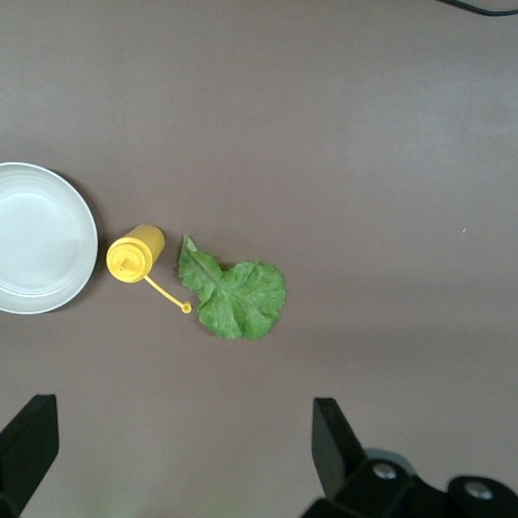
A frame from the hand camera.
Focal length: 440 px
### If this shot were printed on clear film and looked at from the front, would the yellow squeeze bottle at pixel column 133, row 253 appear on the right or left of the green lettuce leaf?
a) left b) right
a

### Printed on a clear overhead transparency and flipped over, which side of the yellow squeeze bottle at pixel column 133, row 253 would the green lettuce leaf show up on, left or right?
a) left b) right
a

